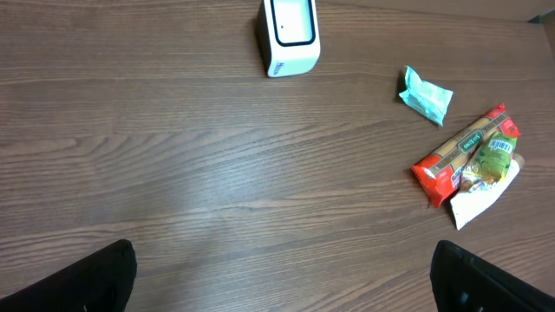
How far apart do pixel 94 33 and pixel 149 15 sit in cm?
8.8

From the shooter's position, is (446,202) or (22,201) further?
(446,202)

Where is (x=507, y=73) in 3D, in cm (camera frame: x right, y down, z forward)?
(57.9, -21.2, 70.5)

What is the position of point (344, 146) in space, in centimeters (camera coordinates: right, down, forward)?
(12.1, -1.8, 51.9)

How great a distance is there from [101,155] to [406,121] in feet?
1.795

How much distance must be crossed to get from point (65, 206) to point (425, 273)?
437 mm

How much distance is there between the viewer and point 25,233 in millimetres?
354

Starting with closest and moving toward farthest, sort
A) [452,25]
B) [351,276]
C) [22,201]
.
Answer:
[22,201], [351,276], [452,25]

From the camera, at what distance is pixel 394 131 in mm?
560

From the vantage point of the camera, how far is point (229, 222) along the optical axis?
43.1cm

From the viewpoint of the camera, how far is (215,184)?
1.431 ft

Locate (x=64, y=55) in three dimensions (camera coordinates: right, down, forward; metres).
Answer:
(-0.315, -0.150, 0.409)

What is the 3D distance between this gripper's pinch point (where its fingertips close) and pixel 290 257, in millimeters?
376

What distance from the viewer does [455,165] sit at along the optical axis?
545mm

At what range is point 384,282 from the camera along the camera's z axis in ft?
1.601

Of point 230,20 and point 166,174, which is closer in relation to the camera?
point 166,174

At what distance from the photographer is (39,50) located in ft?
1.314

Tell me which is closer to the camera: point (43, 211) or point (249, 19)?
point (43, 211)

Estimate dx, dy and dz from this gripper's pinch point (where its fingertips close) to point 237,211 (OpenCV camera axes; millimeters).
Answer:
(-64, 52, 343)

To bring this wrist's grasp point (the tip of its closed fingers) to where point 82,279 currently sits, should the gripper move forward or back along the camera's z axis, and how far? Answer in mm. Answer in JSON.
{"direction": "back", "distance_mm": 25}

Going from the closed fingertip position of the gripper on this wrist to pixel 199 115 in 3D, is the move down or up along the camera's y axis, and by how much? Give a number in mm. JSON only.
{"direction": "up", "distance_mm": 100}

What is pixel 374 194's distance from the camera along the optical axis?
517 mm

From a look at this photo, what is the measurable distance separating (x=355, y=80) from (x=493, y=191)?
362 millimetres

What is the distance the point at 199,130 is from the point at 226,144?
0.048m

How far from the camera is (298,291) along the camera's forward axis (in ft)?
1.447

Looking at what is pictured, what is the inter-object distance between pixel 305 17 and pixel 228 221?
0.348 metres

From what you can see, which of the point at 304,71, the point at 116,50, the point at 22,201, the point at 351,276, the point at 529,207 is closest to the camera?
the point at 22,201
